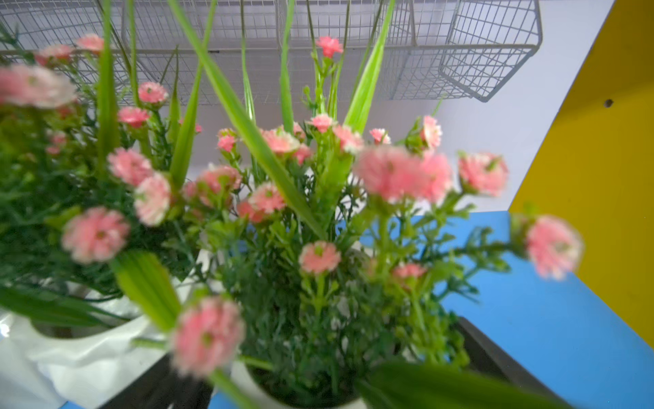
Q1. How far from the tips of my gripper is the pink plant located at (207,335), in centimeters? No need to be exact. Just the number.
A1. 6

